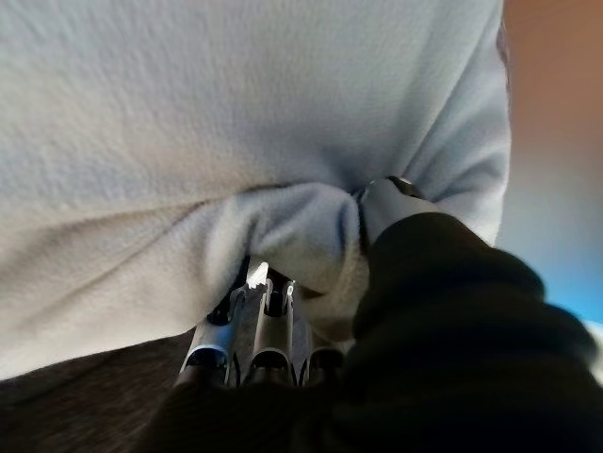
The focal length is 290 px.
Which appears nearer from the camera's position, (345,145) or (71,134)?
(71,134)

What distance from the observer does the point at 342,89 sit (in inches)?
3.43

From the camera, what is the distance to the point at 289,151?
8.9 centimetres

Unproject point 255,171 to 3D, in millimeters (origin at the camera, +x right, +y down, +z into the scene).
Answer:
(-13, -19, 87)

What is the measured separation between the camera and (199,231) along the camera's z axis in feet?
0.277

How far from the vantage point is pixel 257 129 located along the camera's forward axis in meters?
0.083

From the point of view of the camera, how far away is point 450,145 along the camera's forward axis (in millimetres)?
102

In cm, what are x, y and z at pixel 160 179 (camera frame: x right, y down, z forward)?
(-3.8, -1.4, 7.8)

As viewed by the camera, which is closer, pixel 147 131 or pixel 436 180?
pixel 147 131

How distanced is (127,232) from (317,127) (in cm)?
6.3

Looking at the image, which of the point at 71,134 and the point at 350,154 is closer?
the point at 71,134

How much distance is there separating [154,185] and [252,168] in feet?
0.089

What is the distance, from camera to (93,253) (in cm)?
7.8

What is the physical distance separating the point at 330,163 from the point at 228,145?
0.033 meters

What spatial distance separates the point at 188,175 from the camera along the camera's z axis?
8.0 cm

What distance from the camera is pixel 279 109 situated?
8.3cm

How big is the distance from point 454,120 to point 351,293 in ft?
0.230

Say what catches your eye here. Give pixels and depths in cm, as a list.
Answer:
- cushion (236, 93): 7.7 cm
